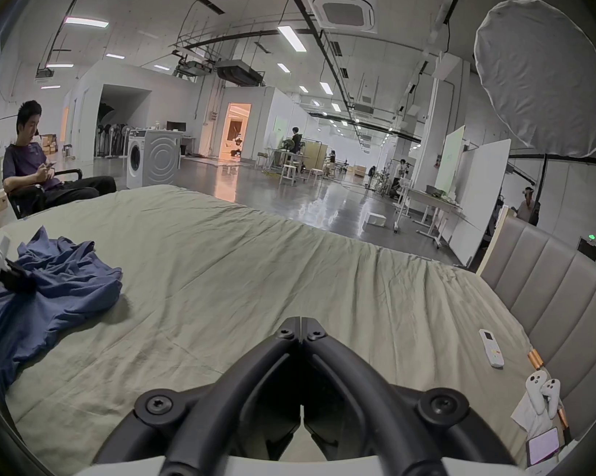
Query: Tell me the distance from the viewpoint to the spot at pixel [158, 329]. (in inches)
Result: about 11.3 inches
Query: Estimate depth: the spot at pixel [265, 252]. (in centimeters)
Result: about 63.6 centimeters
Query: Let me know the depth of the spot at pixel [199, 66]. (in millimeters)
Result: about 4983 millimeters
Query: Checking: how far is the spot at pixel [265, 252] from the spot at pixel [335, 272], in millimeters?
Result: about 222 millimeters
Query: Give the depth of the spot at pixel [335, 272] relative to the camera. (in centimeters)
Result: about 61.4 centimeters
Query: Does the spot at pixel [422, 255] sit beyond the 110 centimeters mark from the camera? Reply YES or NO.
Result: YES
